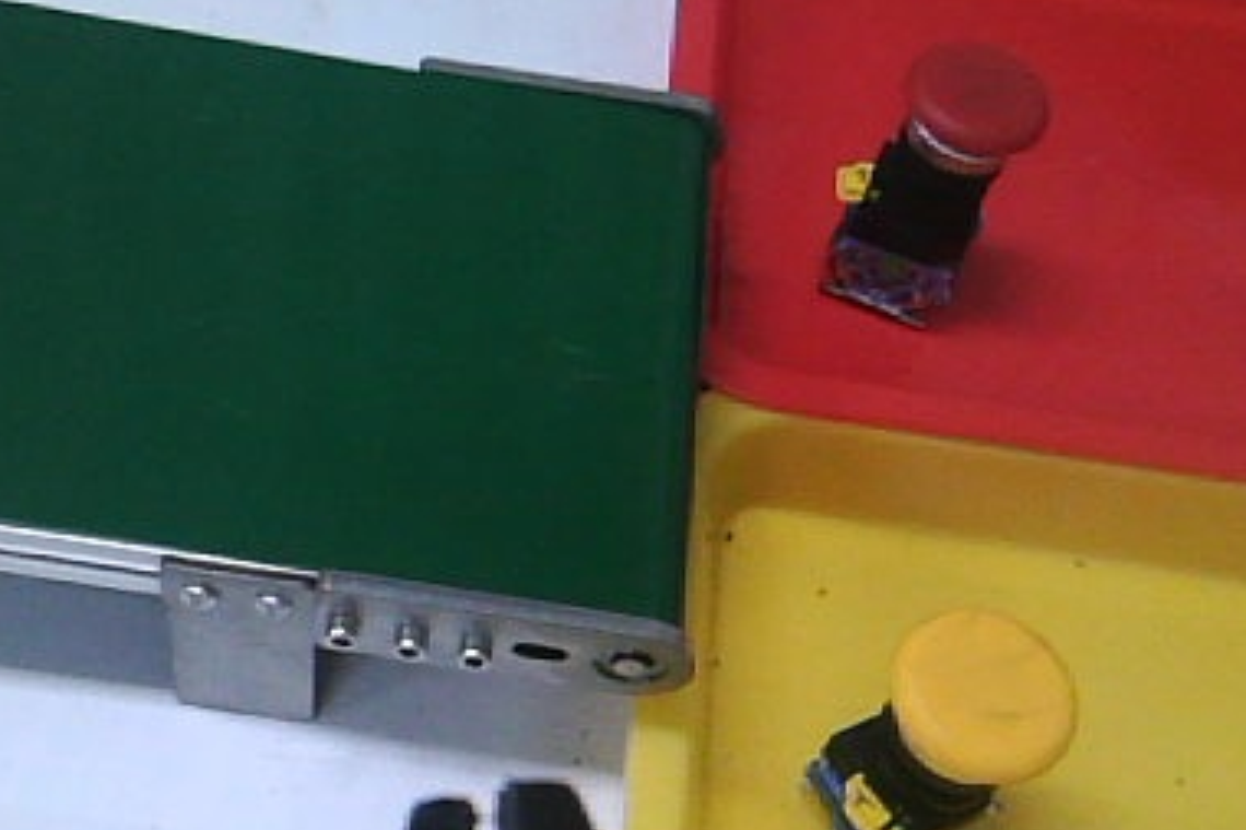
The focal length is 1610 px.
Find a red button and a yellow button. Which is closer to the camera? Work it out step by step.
Red button: pixel (975, 96), depth ≈ 41.4 cm
Yellow button: pixel (985, 697), depth ≈ 32.8 cm
Depths: 32.8 < 41.4
Closer: yellow button
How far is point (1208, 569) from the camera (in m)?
0.432
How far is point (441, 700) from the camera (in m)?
0.400
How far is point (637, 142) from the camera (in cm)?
40.8
